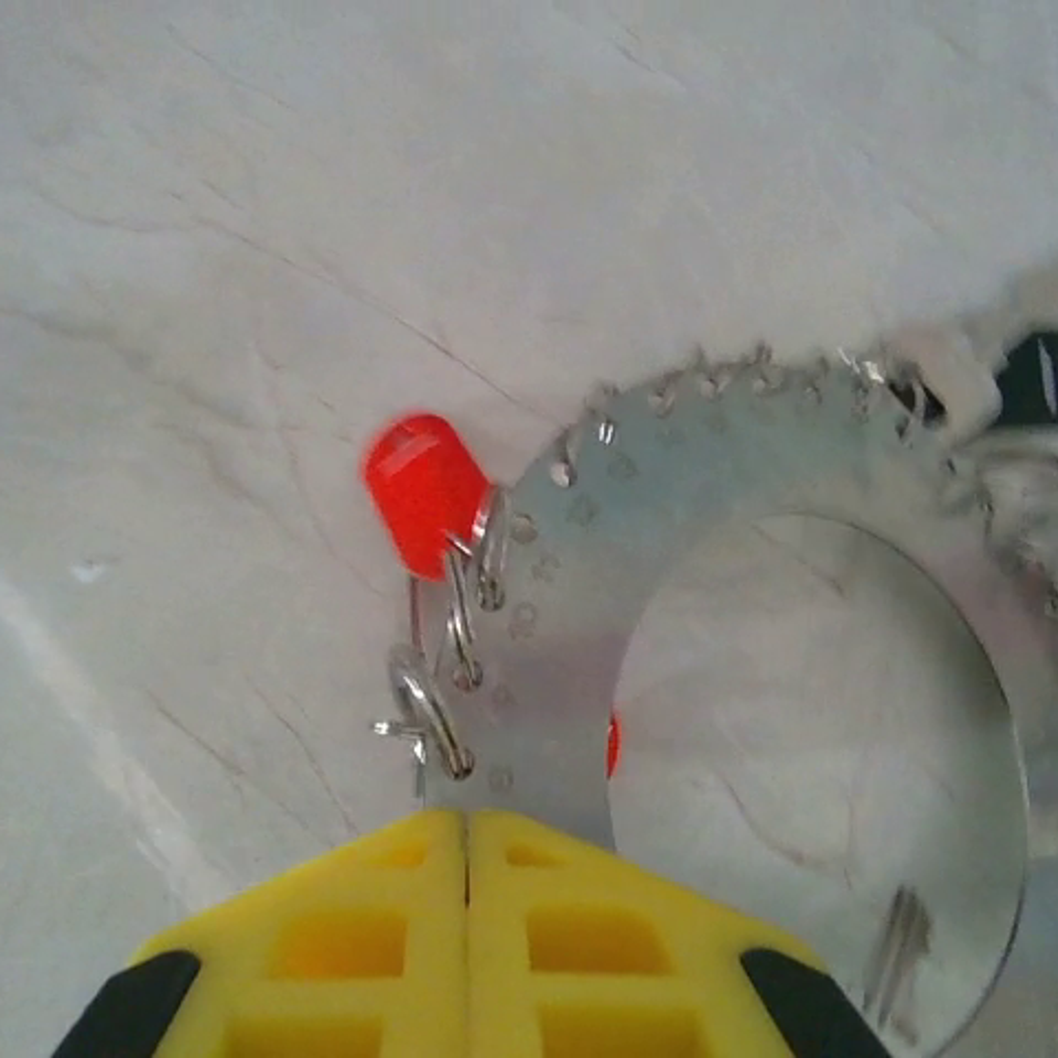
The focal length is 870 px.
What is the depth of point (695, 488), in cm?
13.5
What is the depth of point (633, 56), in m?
0.20
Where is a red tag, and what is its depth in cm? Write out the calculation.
Position in the image: (426, 483)
Edge pixels: (383, 517), (478, 469)
Size in the image = sqrt((478 - 383)^2 + (517 - 469)^2) = 106 px
Physical size ≈ 2.2 cm
Distance from the camera = focal length * physical size / size in the image = 870 * 2.2 / 106 = 18.1 cm
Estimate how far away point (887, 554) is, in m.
0.17
